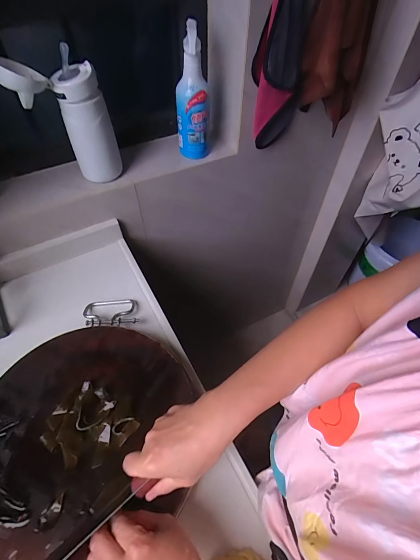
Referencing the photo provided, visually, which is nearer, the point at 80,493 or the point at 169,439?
the point at 169,439

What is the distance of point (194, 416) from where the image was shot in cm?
31.6

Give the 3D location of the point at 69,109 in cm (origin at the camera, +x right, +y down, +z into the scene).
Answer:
(-23.3, -28.2, 50.7)

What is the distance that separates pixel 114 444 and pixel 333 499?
0.876 ft

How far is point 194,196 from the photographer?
729 millimetres

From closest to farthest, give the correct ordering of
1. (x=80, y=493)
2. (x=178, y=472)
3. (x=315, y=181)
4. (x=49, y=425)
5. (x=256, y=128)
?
(x=178, y=472), (x=80, y=493), (x=49, y=425), (x=256, y=128), (x=315, y=181)

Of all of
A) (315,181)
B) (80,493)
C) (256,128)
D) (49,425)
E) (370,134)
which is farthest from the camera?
(315,181)

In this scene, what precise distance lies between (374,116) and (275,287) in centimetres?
70.8

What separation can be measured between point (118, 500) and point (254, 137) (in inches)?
27.33

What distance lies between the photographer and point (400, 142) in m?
0.73

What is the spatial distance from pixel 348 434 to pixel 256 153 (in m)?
0.63

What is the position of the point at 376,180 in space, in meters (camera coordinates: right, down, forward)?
(0.476, -0.283, 0.876)

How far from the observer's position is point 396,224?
4.255ft

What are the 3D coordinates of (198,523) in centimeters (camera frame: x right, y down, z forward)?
(-1.4, 30.2, 38.0)

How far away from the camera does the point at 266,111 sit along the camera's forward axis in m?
0.63

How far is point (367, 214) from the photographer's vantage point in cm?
91.6

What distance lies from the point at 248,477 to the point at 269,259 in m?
0.84

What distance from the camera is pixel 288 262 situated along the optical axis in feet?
3.96

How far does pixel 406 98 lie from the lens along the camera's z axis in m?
0.69

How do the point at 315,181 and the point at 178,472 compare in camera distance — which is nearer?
the point at 178,472

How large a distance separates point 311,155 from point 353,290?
2.103ft

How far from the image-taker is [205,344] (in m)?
1.37

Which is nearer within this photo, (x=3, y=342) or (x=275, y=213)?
(x=3, y=342)
